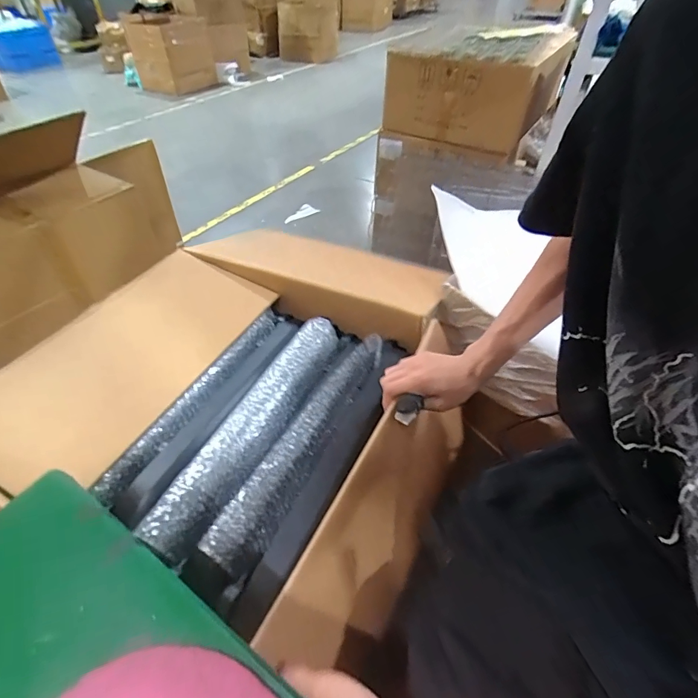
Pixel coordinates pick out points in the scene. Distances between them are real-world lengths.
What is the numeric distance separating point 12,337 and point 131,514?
72.6 cm

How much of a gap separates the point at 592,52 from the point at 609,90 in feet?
3.63

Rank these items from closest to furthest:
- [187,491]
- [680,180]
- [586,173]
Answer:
[680,180]
[586,173]
[187,491]

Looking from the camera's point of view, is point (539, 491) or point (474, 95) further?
point (474, 95)

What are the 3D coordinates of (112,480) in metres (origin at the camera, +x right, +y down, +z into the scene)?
(-0.317, 0.176, 0.523)

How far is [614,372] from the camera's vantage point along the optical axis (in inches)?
10.85

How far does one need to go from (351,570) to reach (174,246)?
154.7 cm

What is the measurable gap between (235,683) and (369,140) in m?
2.80

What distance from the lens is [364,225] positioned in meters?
2.23

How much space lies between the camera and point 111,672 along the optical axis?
156 mm

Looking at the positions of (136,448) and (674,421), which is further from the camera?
(136,448)

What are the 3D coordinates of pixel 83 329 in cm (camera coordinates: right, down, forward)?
(-48.7, -3.7, 70.6)

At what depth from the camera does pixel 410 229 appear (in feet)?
4.97

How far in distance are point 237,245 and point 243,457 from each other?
1.631 feet

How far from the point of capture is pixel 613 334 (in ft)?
0.89

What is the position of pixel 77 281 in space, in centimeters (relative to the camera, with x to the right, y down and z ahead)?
(-70.4, -17.5, 99.3)

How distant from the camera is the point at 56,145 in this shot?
97.2 centimetres

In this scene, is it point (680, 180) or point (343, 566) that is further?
point (343, 566)

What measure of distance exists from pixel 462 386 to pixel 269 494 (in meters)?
0.28

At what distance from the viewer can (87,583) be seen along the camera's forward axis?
184mm

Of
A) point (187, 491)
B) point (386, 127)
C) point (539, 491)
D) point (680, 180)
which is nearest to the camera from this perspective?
point (680, 180)

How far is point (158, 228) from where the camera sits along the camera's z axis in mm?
1505

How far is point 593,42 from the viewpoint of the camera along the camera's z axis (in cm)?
106.2
